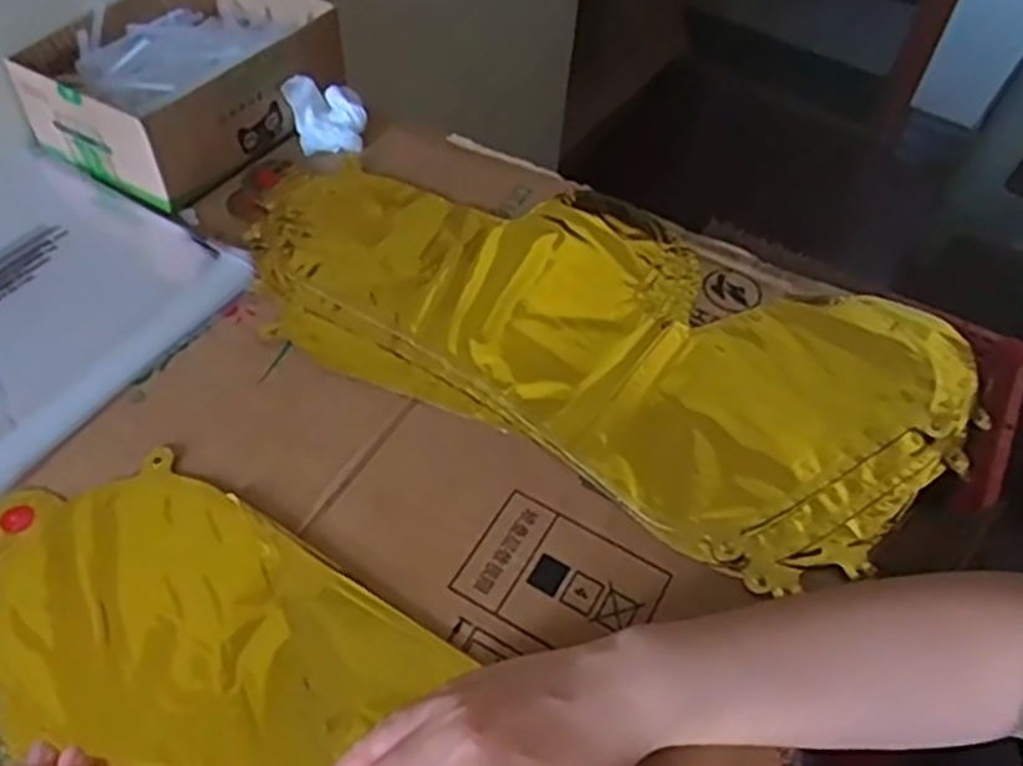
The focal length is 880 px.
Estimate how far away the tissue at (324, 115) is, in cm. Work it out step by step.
Opposite edges: (293, 115), (367, 115)
True span ≈ 5.2 cm
Span in the image = 367 - 293 = 74 px
Depth = focal length × true span / span in the image = 880 × 5.2 / 74 = 61.8 cm
